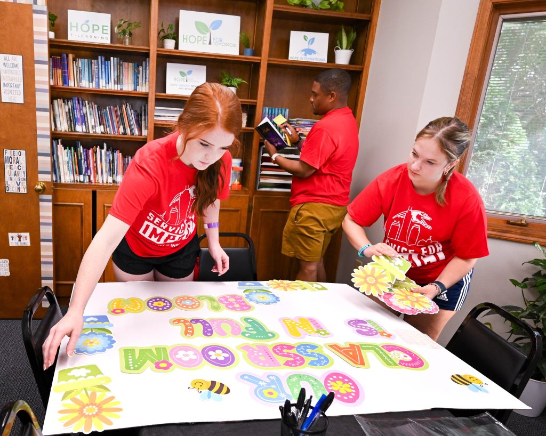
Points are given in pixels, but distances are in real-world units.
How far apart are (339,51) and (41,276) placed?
9.05 ft

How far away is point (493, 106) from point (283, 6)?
1627 millimetres

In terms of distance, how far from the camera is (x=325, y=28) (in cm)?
333

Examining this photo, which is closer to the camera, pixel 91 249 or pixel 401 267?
pixel 91 249

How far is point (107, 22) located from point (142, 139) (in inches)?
32.2

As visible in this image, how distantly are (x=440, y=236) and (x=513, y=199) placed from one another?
1.25 metres

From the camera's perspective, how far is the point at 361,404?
104 centimetres

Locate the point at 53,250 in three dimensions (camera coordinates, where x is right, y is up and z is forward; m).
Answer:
(-1.52, -0.23, 2.79)

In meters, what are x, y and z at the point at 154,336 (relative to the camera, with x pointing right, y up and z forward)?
(-0.37, -0.36, 1.24)

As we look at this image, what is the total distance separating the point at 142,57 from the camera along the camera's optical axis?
3.06 meters

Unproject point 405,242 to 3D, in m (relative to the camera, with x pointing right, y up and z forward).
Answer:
(0.58, -0.11, 1.77)

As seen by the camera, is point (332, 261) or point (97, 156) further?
point (332, 261)

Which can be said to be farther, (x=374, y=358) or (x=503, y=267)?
(x=503, y=267)

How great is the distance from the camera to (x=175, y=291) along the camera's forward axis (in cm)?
157

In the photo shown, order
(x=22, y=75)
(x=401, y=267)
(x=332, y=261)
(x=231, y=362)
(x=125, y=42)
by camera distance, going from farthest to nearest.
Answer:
1. (x=332, y=261)
2. (x=125, y=42)
3. (x=22, y=75)
4. (x=401, y=267)
5. (x=231, y=362)

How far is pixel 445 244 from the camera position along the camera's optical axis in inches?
69.0

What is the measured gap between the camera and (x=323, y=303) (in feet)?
5.39

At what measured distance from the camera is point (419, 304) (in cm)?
152

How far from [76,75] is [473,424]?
9.96 ft

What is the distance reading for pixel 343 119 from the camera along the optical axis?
9.09 ft

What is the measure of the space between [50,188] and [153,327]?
5.98ft

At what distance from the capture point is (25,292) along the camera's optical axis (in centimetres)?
275

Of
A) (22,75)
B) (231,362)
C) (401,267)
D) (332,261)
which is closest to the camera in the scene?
(231,362)
